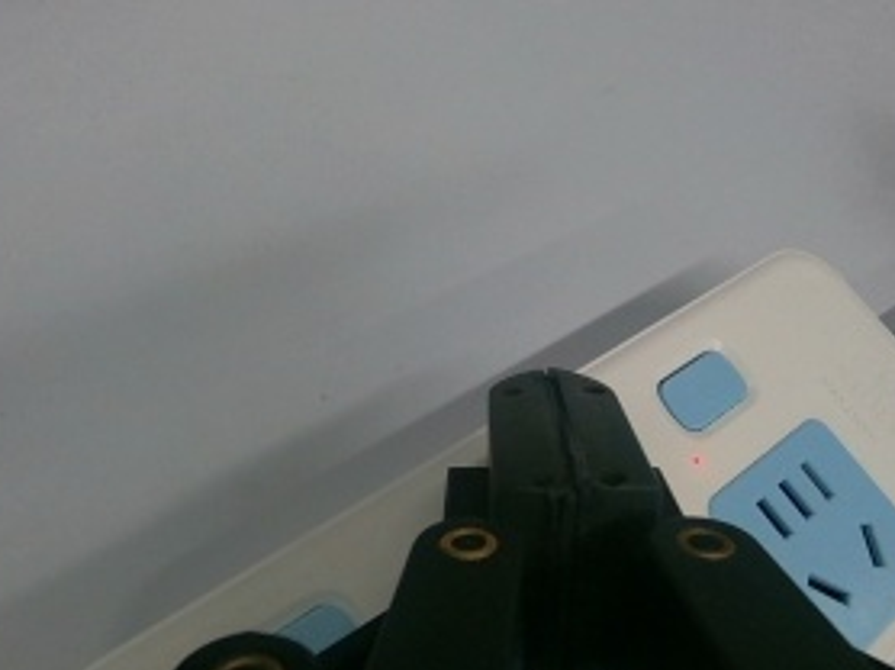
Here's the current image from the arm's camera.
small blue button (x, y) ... (x=706, y=388)
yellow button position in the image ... yellow button not found
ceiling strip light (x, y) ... not in frame
